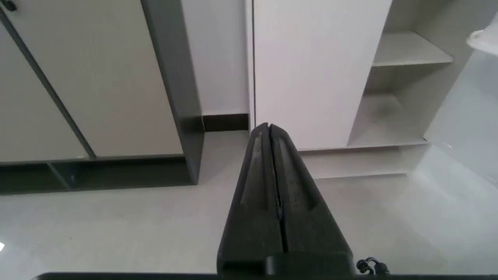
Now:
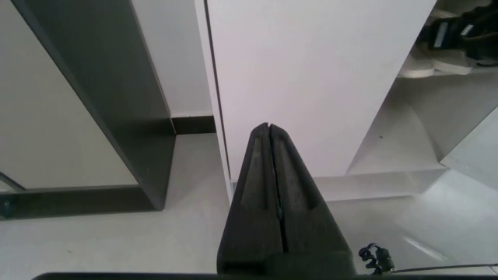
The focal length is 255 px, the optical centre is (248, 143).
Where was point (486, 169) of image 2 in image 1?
[457, 138]
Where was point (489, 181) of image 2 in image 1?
[460, 148]
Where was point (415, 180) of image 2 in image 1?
[406, 158]
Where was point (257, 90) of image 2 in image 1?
[280, 68]
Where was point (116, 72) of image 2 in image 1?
[176, 65]
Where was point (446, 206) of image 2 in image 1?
[434, 181]
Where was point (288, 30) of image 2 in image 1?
[301, 24]
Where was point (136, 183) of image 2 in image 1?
[181, 154]
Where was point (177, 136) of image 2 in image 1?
[206, 133]
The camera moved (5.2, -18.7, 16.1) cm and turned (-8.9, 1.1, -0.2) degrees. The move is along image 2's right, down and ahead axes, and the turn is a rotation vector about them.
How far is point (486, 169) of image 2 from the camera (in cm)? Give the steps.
Same point in image 1: (457, 138)
Lens distortion: small
With the camera's turn undone = (457, 138) rotated by (8.9, -1.1, 0.2) degrees = (452, 99)
Disparity in y = 99 - 169 = -70 px
Pixels from centre = 99 - 143 = -44 px
Depth = (focal length * move down - pixels from centre * move ahead) / disparity = (255 * (-18.7) - (-44) * 16.1) / (-70) = (-4768.5 - (-708.4)) / (-70) = -4060.1 / (-70) = 58.0 cm
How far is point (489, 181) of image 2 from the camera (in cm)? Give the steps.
Same point in image 1: (460, 148)
Lens distortion: small
With the camera's turn undone = (460, 148) rotated by (8.9, -1.1, 0.2) degrees = (454, 109)
Disparity in y = 109 - 181 = -72 px
Pixels from centre = 109 - 143 = -34 px
Depth = (focal length * move down - pixels from centre * move ahead) / disparity = (255 * (-18.7) - (-34) * 16.1) / (-72) = (-4768.5 - (-547.4)) / (-72) = -4221.1 / (-72) = 58.6 cm
